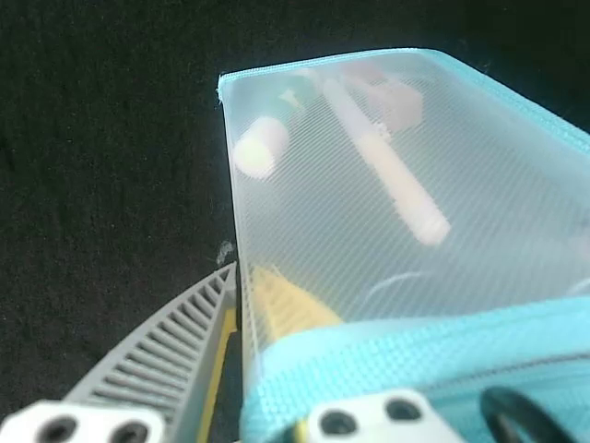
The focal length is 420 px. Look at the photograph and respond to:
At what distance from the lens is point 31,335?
309 millimetres

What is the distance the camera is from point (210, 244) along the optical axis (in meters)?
0.302

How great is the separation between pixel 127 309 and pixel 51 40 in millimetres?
194

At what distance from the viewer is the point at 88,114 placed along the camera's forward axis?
29.2 cm

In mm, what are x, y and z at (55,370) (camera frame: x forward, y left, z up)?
(312, 170, -114)

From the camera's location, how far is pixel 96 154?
0.295 m

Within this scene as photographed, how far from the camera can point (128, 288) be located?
305mm

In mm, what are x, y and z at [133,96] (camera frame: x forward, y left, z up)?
(290, 105, 82)

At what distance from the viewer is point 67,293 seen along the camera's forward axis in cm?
30.5

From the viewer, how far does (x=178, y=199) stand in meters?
0.297

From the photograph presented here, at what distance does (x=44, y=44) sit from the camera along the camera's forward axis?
0.286 meters

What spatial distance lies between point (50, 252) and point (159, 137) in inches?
4.52

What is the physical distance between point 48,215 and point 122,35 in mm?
135

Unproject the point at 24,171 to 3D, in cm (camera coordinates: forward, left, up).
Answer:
(29.8, 18.4, 3.2)

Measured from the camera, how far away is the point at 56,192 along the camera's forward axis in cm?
29.7

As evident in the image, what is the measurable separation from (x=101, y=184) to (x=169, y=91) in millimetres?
80

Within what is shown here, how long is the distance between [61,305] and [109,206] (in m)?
0.082

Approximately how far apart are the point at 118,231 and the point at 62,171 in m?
0.057
